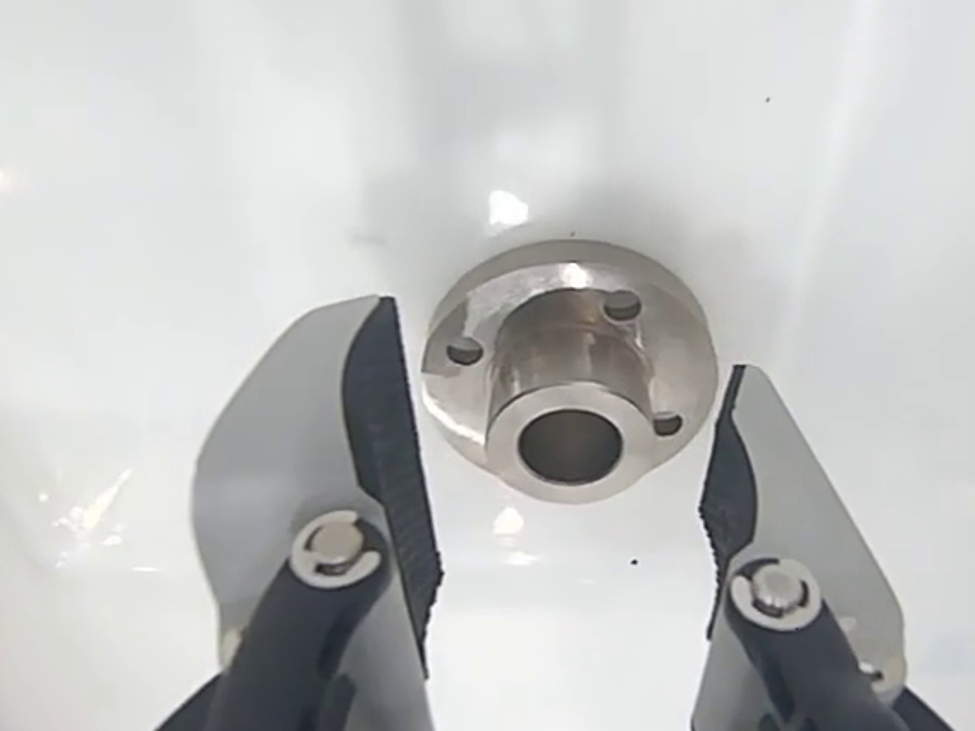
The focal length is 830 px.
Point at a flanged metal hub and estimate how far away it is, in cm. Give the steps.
Position in the image: (571, 363)
Endpoints: (474, 271), (664, 460)
Apparent size = sqrt((664 - 474)^2 + (460 - 271)^2) = 268 px
Real size ≈ 4.8 cm
Depth = focal length * real size / apparent size = 830 * 4.8 / 268 = 14.9 cm
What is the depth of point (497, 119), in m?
0.13
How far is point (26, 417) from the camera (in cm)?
17.2
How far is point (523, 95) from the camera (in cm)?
13.1
